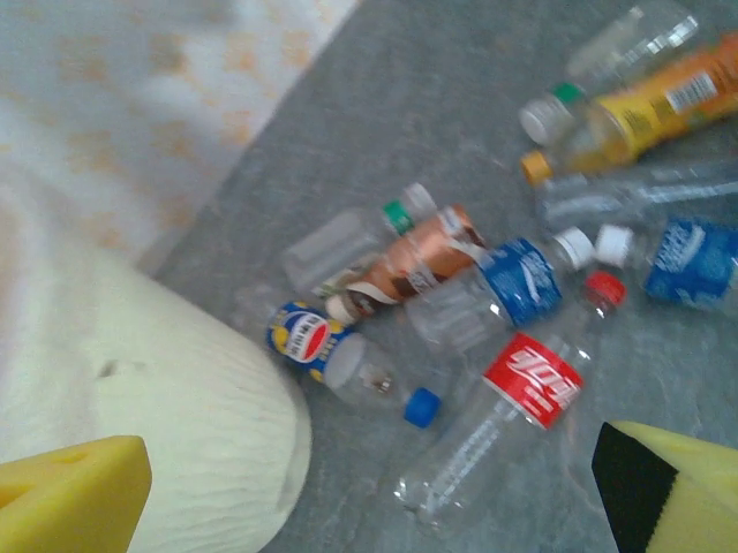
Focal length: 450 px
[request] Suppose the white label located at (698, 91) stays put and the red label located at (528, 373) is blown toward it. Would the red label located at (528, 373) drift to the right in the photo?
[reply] Yes
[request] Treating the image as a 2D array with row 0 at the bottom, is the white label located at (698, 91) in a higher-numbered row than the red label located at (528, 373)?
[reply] Yes
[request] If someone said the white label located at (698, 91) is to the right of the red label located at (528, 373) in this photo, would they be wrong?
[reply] No
